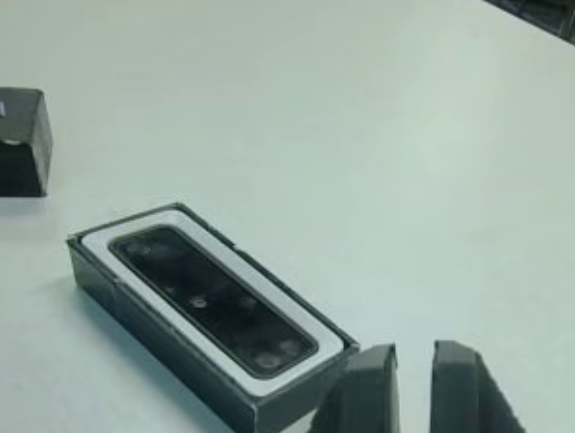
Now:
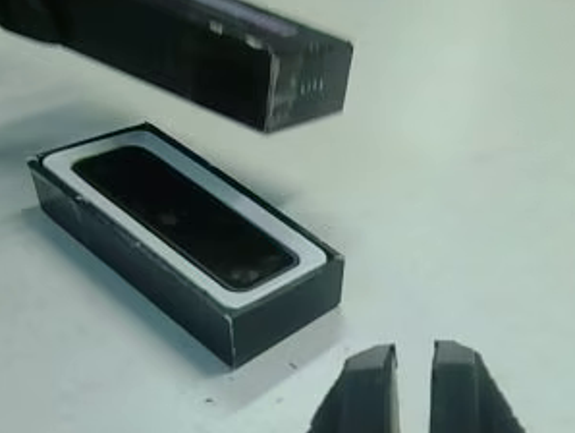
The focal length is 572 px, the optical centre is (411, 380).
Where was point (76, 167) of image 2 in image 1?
[112, 246]
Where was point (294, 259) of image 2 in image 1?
[313, 346]
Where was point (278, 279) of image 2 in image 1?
[299, 366]
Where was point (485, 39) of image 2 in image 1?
[490, 112]
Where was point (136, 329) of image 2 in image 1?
[163, 406]
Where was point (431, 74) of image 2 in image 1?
[439, 148]
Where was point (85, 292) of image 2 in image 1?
[116, 367]
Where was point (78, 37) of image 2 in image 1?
moved
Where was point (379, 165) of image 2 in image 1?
[389, 241]
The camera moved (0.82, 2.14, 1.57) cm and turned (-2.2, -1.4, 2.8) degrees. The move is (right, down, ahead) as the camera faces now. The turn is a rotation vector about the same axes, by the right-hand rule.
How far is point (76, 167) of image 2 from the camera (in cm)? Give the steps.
Match in image 1: (112, 246)
Lens distortion: small
With the camera's turn undone = (112, 246) rotated by (2.2, 1.4, -2.8) degrees = (120, 239)
Disparity in y = 239 - 167 = 72 px
Pixels from centre = 239 - 380 = -141 px
Depth = (focal length × move down - pixels from centre × move ahead) / disparity = (572 × 2.14 - (-141) × 1.57) / 72 = (1224.08 - (-221.37)) / 72 = 1445.45 / 72 = 20.1 cm
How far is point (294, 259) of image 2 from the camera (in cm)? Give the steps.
Match in image 1: (313, 346)
Lens distortion: small
With the camera's turn undone = (313, 346) rotated by (2.2, 1.4, -2.8) degrees = (325, 329)
Disparity in y = 329 - 259 = 70 px
Pixels from centre = 329 - 380 = -51 px
Depth = (focal length × move down - pixels from centre × move ahead) / disparity = (572 × 2.14 - (-51) × 1.57) / 70 = (1224.08 - (-80.07)) / 70 = 1304.15 / 70 = 18.6 cm
